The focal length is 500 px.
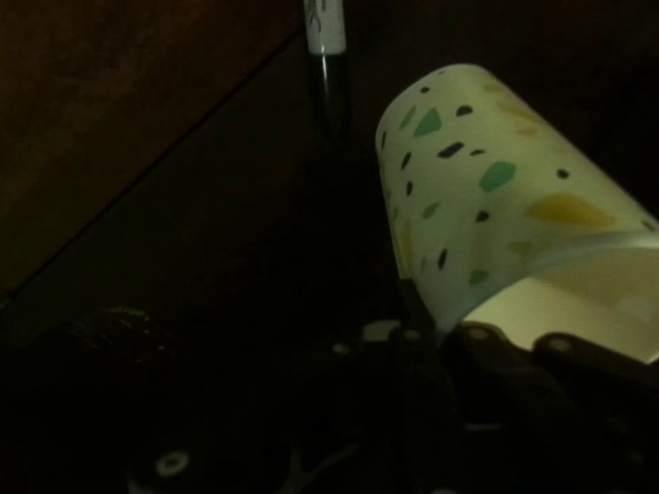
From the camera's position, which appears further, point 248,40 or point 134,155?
point 134,155

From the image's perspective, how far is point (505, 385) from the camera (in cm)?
9.6

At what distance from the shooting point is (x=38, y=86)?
0.264 metres

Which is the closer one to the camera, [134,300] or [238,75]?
[238,75]

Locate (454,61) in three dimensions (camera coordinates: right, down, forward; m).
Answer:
(0.071, -0.106, 0.289)

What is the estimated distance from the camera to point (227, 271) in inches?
14.25

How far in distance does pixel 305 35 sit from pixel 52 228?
0.647 feet

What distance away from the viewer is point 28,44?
9.87 inches

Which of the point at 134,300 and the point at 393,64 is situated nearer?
the point at 393,64

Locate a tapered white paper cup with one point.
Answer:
(482,172)

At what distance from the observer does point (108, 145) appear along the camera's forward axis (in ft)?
0.951

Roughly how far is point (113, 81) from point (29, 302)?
0.180m

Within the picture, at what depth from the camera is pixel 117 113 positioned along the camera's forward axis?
0.917 feet

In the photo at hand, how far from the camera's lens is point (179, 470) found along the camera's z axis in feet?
0.264

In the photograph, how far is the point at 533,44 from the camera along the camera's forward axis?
0.290 metres

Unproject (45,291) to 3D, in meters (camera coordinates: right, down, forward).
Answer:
(-0.196, 0.031, 0.347)

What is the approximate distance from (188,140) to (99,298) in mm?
144

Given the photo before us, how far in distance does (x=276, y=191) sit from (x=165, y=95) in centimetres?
8.8
